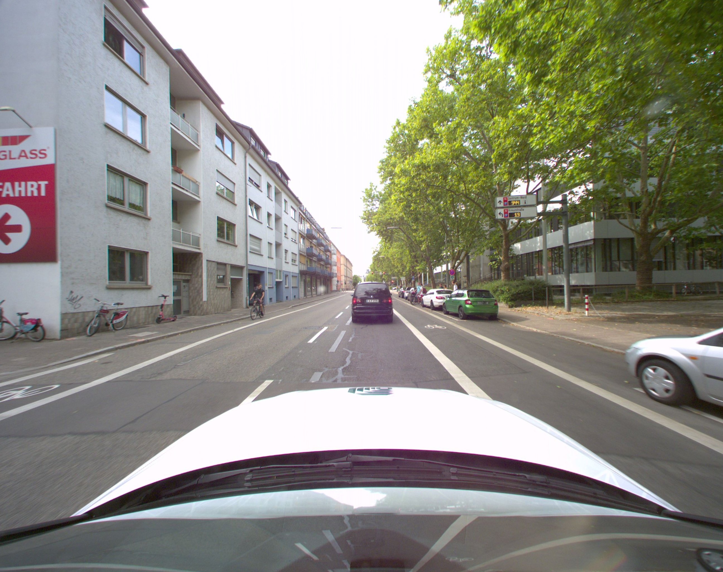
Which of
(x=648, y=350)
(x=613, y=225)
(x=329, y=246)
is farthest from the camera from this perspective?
(x=329, y=246)

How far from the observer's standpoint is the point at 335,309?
18.3 metres

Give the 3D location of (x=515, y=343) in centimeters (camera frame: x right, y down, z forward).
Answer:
(404, 158, 733)

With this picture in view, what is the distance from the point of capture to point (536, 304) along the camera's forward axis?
1544 cm

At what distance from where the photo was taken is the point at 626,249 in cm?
2613

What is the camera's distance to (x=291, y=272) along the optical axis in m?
31.9

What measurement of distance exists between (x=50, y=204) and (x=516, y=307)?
65.1 feet

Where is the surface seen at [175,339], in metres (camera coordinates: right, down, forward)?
(-6.13, 1.74, 8.65)

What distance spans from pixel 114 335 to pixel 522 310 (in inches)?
684

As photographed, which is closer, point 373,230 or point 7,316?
point 7,316

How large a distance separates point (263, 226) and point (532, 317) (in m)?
21.3

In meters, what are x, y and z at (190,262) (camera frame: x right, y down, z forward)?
(-9.82, -1.22, 15.07)

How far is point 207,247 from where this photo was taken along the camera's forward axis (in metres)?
15.5

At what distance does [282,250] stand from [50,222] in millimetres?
20946

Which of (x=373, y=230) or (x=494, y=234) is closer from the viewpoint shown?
(x=494, y=234)

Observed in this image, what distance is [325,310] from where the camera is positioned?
1839cm

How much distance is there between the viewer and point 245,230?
20430 mm

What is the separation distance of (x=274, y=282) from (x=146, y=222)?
1519 centimetres

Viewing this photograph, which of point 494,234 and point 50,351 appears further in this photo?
point 494,234

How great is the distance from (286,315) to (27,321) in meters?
9.45

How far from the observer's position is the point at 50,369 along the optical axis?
562 cm

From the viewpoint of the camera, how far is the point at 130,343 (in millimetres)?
7866

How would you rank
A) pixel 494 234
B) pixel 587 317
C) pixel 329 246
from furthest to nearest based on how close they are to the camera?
pixel 329 246 > pixel 494 234 > pixel 587 317
